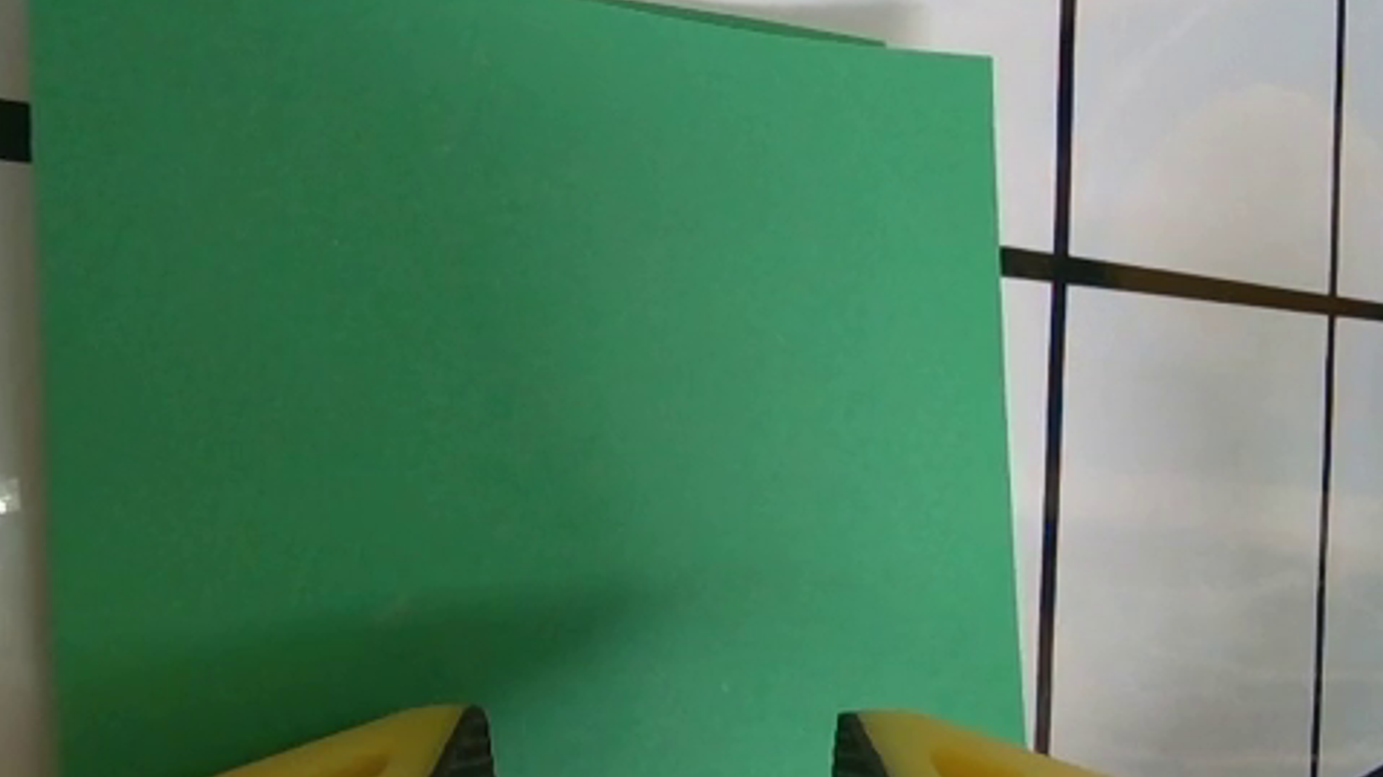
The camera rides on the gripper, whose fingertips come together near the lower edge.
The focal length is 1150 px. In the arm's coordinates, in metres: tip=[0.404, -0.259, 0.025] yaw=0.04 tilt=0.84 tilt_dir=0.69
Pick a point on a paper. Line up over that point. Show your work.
Paper: pixel (506, 400)
Going straight down, the gripper lands at: (583, 728)
Error right in the image: about -0.009 m
Error up in the image: about 0.029 m
Image right, in the arm's axes = (cos(yaw), sin(yaw)) = (cos(0.04), sin(0.04)) = (0.999, 0.040)
Image up, in the arm's axes = (-sin(yaw), cos(yaw)) = (-0.040, 0.999)
Move = error right * image right + error up * image up = -0.009 * (0.999, 0.040) + 0.029 * (-0.040, 0.999) = (-0.010, 0.029) m
New position = tip + move = (0.404, -0.259) + (-0.010, 0.029) = (0.394, -0.230) m
Distance to move = sqrt((-0.010)^2 + 0.029^2) = 0.031 m
Lined up to begin with (within 0.02 m)? 0.031 >= 0.02, so no
